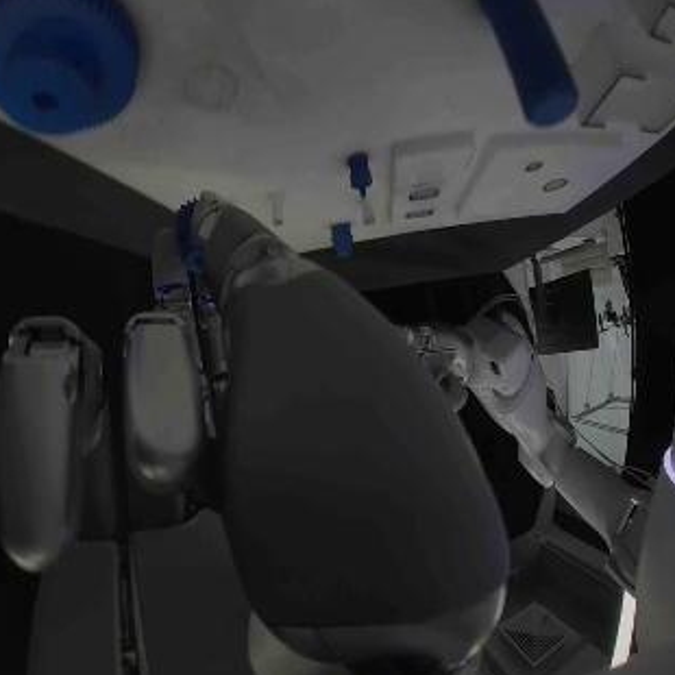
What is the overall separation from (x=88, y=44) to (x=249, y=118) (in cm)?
8.1

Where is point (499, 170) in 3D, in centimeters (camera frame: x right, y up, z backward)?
(12.1, 9.3, -18.8)

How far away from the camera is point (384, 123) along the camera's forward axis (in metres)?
0.142

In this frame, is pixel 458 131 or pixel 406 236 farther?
pixel 406 236

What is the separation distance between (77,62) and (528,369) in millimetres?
560

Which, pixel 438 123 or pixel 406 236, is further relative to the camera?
pixel 406 236

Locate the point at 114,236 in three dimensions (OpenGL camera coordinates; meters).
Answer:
(-0.187, 0.069, -0.196)

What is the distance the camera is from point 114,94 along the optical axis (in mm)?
68

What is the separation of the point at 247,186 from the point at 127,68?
0.120 meters

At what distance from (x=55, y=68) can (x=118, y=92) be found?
0.087 ft

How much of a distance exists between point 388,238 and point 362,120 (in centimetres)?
21.1

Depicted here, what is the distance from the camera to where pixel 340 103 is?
4.82 inches

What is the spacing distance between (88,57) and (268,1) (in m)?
0.056

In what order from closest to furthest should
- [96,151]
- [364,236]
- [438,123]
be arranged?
[96,151], [438,123], [364,236]

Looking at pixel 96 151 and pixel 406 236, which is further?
pixel 406 236

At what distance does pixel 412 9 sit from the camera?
6.7 centimetres

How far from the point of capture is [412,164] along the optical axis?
17.2 centimetres

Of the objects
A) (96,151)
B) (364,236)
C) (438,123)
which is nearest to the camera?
(96,151)

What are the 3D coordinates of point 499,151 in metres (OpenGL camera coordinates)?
(0.109, 0.092, -0.164)

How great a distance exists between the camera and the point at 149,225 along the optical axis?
198 millimetres

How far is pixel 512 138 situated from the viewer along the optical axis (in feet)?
0.494

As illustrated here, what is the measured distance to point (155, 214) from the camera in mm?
186

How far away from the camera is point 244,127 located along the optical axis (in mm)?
126
